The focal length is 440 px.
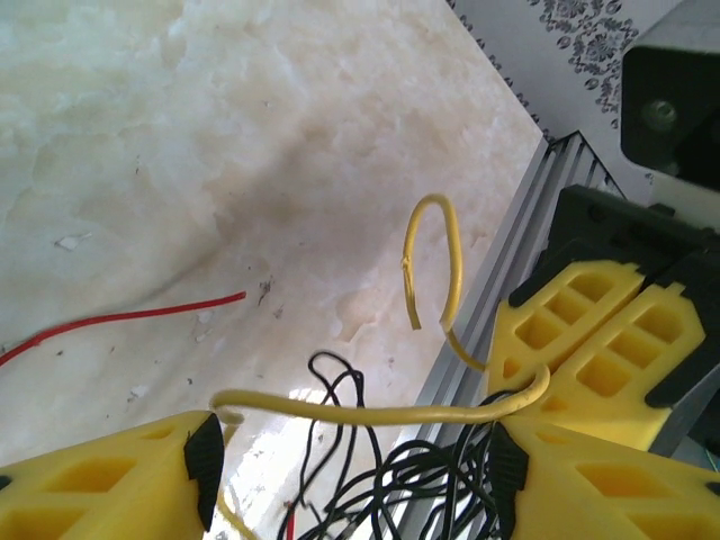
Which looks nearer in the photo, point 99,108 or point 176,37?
point 99,108

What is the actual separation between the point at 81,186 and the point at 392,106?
0.244 m

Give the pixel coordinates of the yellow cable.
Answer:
(371, 414)

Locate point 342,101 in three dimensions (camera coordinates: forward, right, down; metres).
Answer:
(0.336, -0.008, -0.131)

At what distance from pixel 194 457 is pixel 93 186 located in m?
0.191

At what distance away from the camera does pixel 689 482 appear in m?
0.064

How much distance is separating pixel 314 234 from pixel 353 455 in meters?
0.139

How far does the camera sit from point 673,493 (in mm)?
62

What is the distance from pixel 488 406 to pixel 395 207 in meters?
0.240

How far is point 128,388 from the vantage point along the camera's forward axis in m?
0.208

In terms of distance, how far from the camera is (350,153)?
12.89 inches

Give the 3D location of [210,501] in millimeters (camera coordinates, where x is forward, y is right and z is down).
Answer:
(89, -29, 46)

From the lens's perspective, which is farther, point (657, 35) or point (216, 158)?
point (216, 158)

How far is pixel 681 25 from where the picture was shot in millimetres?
110

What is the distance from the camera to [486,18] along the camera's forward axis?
20.54 inches

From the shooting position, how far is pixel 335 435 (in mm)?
261

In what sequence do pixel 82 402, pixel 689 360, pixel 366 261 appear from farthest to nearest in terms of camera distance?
pixel 366 261, pixel 82 402, pixel 689 360

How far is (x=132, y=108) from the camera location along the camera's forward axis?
0.243 metres
